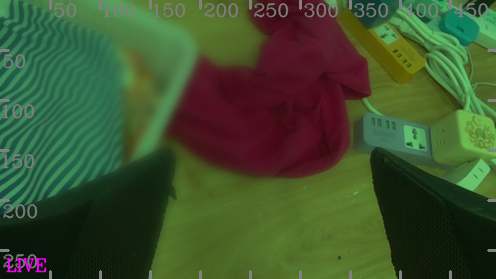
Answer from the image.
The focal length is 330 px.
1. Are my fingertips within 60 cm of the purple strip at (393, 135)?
yes
